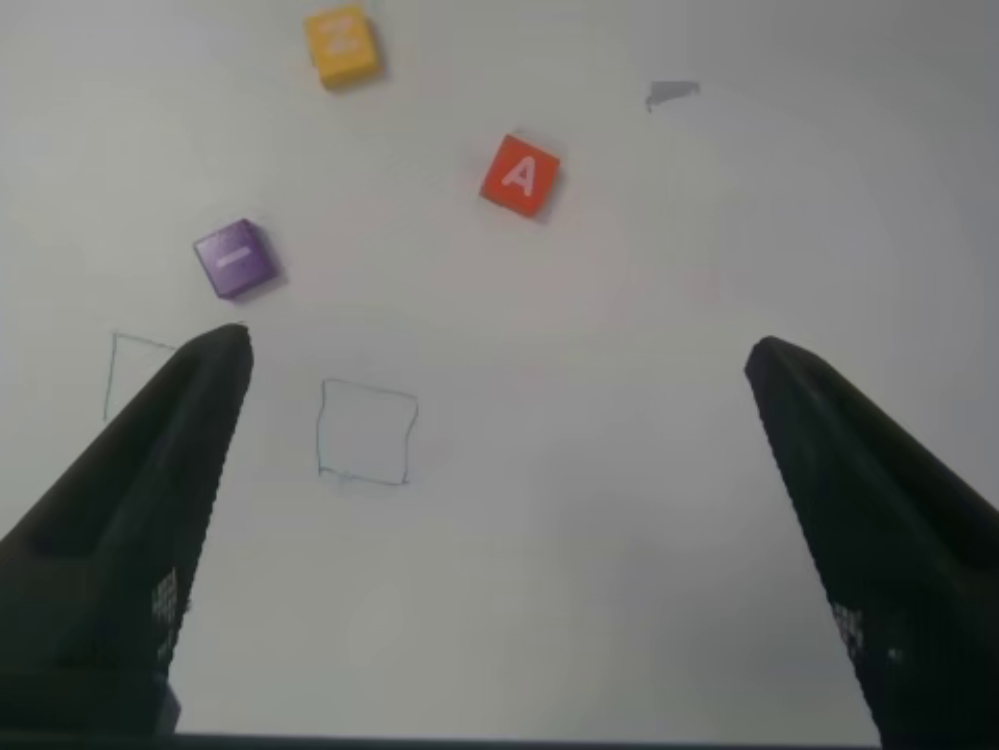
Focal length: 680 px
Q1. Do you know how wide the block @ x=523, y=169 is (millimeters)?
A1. I'd say 32 millimeters.

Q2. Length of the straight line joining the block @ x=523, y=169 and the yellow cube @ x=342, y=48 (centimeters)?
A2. It's about 10.5 centimeters.

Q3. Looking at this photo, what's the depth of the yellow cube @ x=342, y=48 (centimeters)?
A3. Close to 32.6 centimeters.

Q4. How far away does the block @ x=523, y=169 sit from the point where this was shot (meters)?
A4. Maybe 0.331 meters.

